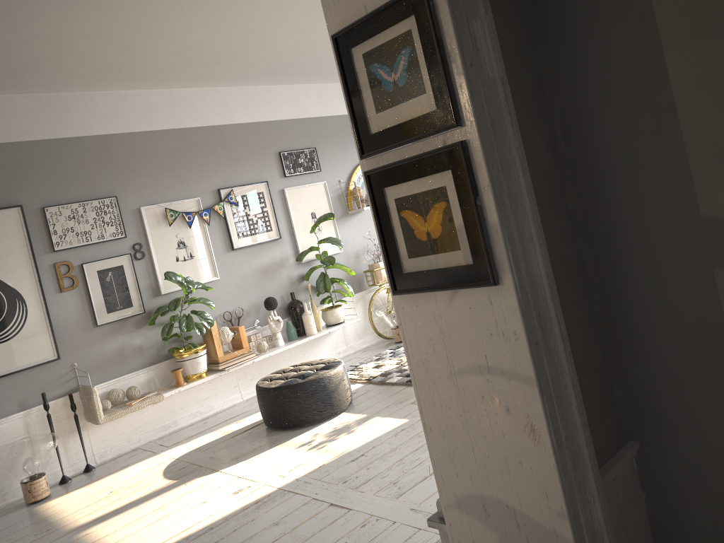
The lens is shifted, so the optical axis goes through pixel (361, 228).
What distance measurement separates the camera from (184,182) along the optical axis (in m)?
5.82

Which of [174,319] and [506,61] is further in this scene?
[174,319]

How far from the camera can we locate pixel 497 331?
155 cm

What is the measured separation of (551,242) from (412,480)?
2.06m

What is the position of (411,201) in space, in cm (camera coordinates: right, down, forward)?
(13, -7, 166)

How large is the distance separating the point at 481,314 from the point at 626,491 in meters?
0.72

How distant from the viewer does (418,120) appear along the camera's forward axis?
159cm

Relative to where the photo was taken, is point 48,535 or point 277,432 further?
point 277,432

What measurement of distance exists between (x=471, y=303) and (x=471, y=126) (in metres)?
0.45

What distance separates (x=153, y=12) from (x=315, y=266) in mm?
3187

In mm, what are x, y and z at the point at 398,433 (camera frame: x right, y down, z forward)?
(235, 1323, 4036)

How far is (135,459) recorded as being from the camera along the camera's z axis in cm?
482

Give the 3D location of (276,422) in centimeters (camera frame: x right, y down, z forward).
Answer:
(-63, 144, 465)

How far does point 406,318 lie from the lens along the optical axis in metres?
1.77

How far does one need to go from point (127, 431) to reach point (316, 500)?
98.0 inches

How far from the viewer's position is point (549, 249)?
169cm

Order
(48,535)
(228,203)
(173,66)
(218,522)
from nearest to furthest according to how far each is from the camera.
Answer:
1. (218,522)
2. (48,535)
3. (173,66)
4. (228,203)

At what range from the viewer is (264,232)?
20.7ft

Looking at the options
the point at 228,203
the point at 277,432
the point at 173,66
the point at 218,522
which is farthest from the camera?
the point at 228,203

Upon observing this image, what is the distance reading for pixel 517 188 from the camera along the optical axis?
5.06ft

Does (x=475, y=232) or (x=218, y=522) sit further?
(x=218, y=522)

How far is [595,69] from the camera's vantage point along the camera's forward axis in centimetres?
170

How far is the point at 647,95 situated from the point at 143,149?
4821 millimetres
